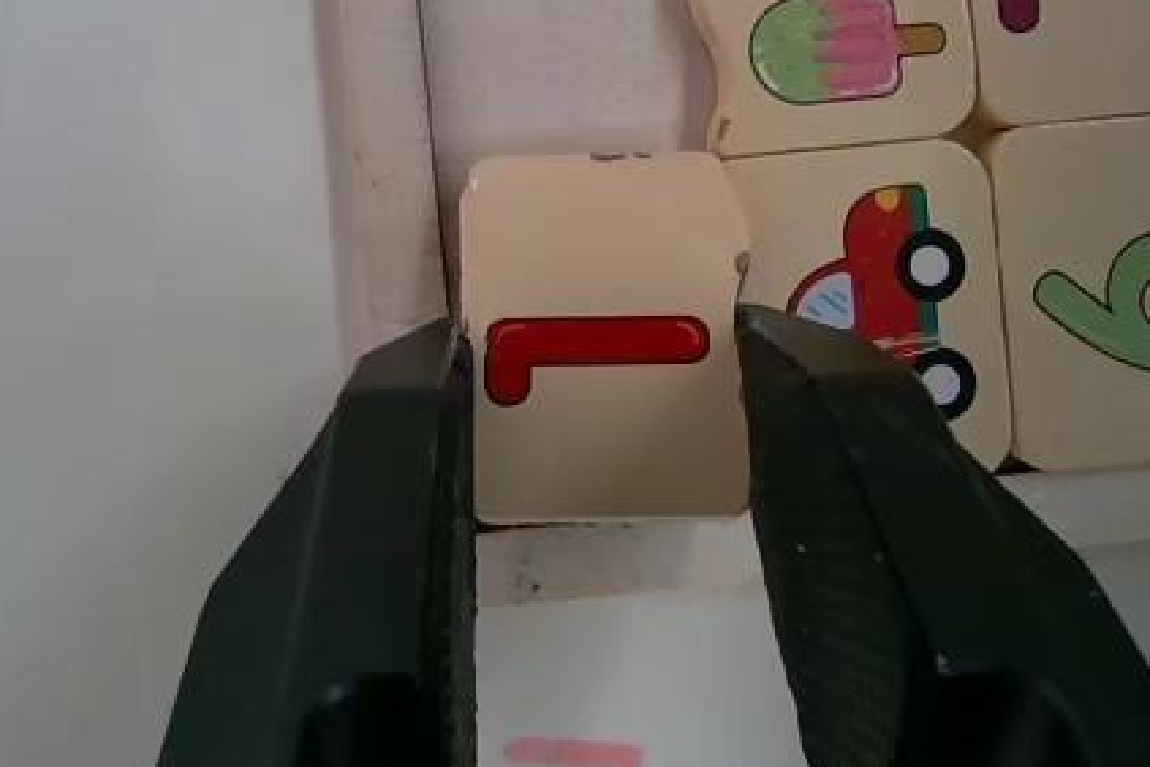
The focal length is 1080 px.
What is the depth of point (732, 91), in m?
0.11
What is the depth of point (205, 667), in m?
0.06
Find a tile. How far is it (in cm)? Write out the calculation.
Position in the image: (1129, 216)
Endpoints: (1116, 121), (1148, 462)
Size in the image = sqrt((1148 - 1116)^2 + (462 - 121)^2) = 342 px
Actual size ≈ 3.6 cm
Depth = focal length * actual size / size in the image = 1080 * 3.6 / 342 = 11.4 cm
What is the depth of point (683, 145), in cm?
11.0
